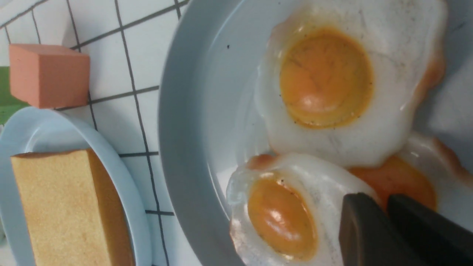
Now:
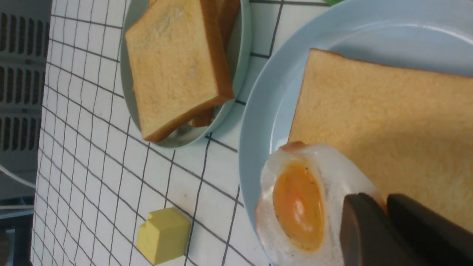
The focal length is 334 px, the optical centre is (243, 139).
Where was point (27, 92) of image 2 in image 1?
out of view
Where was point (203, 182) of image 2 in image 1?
out of view
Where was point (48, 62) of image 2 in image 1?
out of view
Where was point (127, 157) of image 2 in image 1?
out of view
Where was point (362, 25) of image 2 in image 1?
[45, 130]
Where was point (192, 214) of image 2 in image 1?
out of view
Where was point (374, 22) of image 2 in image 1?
[49, 127]
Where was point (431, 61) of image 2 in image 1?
[82, 144]
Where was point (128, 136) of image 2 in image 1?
out of view
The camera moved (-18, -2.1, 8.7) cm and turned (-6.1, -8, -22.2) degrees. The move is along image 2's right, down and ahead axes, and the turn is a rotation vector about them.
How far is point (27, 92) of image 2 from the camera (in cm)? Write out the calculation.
In image 1: out of view, so can't triangulate
Depth by eye ≈ 80.7 cm
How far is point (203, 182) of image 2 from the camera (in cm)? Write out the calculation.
In image 1: out of view, so can't triangulate
Depth by eye ≈ 32.3 cm
